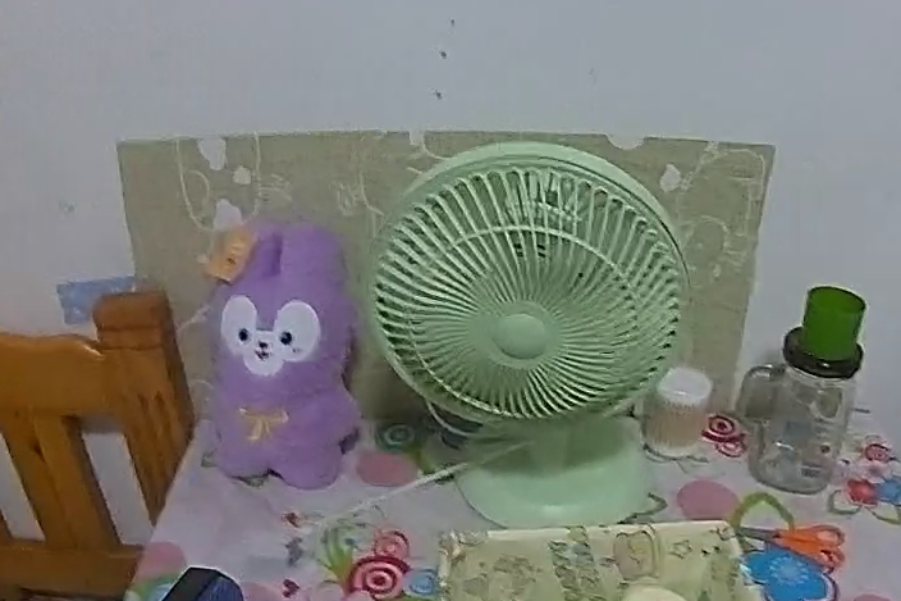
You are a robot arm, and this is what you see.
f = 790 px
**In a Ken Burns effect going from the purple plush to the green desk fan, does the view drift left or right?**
right

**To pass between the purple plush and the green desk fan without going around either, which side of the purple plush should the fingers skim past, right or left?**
right

